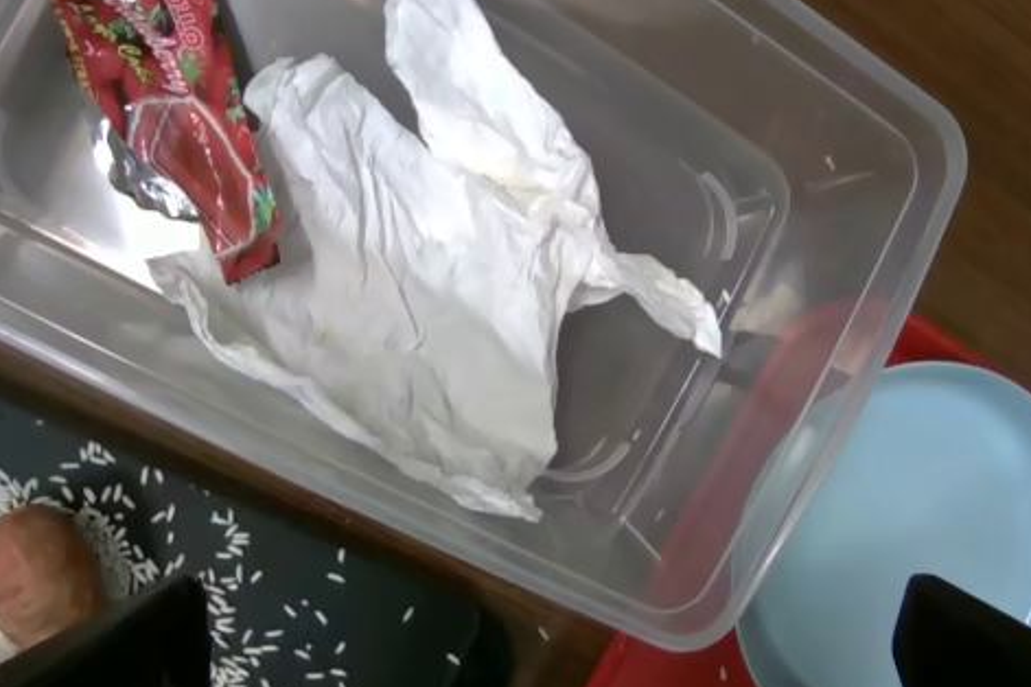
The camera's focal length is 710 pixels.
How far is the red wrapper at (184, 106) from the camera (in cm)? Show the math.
Real span ~ 4.9 cm
Opposite edges: (107, 134), (239, 87)
Span in pixels = sqrt((239 - 107)**2 + (134 - 87)**2) = 140 px
Depth = focal length * real span / span in pixels = 710 * 4.9 / 140 = 24.9 cm
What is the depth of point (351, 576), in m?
0.29
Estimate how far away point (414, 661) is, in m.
0.30
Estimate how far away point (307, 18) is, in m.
0.27
